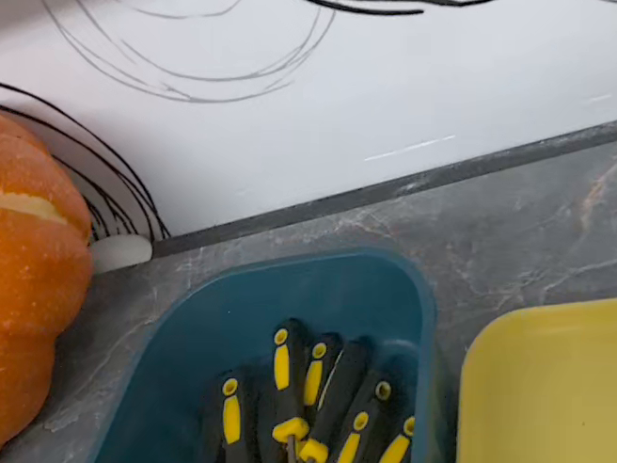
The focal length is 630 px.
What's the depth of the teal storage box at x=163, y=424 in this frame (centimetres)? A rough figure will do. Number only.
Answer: 37
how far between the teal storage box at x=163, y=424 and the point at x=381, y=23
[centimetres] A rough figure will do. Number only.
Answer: 25
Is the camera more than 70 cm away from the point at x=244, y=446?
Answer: No.
